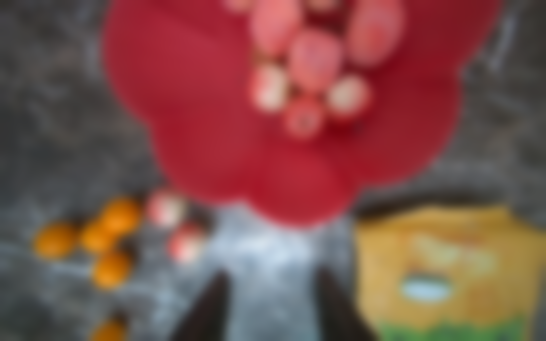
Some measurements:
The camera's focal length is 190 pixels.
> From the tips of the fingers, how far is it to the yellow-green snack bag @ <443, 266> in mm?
163
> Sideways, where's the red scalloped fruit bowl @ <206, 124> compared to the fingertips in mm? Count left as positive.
59
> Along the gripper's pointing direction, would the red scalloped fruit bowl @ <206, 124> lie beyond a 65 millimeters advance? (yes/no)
yes
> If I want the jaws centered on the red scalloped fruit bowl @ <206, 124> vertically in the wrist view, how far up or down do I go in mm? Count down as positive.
-46
